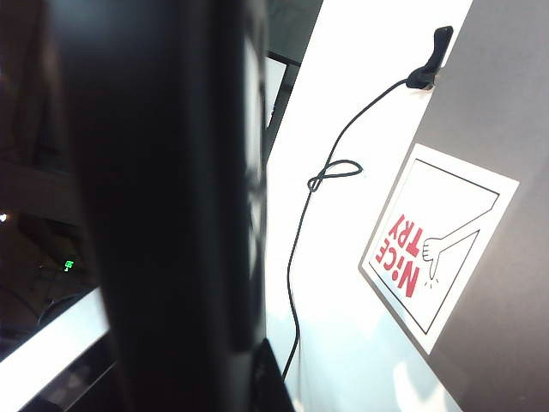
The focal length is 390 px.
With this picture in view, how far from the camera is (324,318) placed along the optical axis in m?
0.356

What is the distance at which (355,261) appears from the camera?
0.329m

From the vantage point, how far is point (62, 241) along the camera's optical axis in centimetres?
458.6

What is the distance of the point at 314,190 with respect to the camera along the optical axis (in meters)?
0.479

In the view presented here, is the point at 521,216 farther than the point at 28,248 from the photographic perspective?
No

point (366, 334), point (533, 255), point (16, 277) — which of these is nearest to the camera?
point (533, 255)

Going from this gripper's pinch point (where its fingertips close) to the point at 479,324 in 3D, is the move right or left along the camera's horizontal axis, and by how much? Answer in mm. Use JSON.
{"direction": "right", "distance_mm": 94}

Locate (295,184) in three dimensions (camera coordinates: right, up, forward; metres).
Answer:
(0.024, 0.029, 0.569)

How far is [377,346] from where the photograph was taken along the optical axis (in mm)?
265

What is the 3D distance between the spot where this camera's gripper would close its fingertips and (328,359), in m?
0.254

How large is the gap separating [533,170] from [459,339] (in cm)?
7.9

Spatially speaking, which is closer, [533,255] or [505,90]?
[533,255]

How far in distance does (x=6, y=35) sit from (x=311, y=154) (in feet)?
14.504

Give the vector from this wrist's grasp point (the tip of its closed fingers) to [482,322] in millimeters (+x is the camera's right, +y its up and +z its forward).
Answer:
(95, -12, 70)

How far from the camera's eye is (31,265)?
4487mm

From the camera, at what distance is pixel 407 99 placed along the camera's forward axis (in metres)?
0.322

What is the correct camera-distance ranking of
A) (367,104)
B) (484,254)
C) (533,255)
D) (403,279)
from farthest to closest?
1. (367,104)
2. (403,279)
3. (484,254)
4. (533,255)

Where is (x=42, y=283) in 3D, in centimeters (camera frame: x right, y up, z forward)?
(-275.3, -91.7, 455.4)

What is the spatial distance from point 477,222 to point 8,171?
4.400 meters

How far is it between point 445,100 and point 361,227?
0.134 metres

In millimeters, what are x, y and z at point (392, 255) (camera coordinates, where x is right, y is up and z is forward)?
(70, -31, 242)

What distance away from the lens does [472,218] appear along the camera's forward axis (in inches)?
7.36

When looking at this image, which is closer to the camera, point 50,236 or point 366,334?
point 366,334

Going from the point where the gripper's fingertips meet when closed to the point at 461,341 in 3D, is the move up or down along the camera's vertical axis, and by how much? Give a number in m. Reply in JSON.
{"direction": "down", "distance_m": 0.023}

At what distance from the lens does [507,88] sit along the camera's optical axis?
18.8cm

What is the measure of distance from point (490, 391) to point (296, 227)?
1.192ft

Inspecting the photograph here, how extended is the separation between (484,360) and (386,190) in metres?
0.170
